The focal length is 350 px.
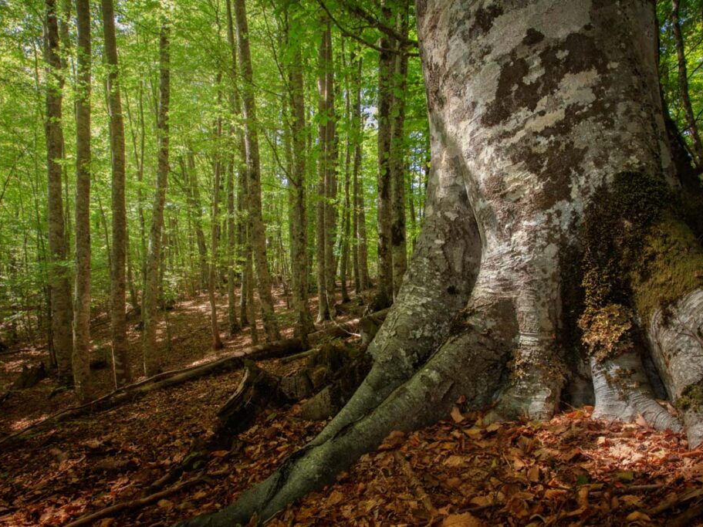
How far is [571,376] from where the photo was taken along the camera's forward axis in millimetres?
2237

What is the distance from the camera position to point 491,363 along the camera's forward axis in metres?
2.44

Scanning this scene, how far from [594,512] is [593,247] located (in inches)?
57.6

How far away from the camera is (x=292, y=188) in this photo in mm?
9930

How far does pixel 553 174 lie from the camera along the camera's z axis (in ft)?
7.39

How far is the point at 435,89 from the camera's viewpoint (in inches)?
114

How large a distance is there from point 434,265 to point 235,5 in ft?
29.5

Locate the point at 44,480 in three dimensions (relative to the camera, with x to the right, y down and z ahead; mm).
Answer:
(-3507, 2481, 4169)

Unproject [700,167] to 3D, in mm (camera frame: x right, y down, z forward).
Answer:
(2620, -719, 2562)

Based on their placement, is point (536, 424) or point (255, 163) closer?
point (536, 424)

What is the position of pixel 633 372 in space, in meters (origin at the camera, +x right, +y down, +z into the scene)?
(1.62, 0.63, 1.98)

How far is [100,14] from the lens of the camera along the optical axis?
1016 cm

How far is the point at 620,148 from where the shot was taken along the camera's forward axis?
2.15 metres

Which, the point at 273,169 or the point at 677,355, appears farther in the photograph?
the point at 273,169

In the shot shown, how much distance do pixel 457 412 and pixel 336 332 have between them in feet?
20.1

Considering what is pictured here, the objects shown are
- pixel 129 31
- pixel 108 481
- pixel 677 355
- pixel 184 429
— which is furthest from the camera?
pixel 129 31

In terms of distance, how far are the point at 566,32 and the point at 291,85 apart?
25.5 feet

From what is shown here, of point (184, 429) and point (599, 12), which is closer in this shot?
point (599, 12)

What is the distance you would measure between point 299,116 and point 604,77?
25.9ft

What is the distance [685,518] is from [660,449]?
0.60 metres

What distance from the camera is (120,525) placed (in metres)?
2.90

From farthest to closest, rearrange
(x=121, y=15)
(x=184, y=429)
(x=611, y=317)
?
(x=121, y=15), (x=184, y=429), (x=611, y=317)

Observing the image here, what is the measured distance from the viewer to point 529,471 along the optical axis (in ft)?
5.79
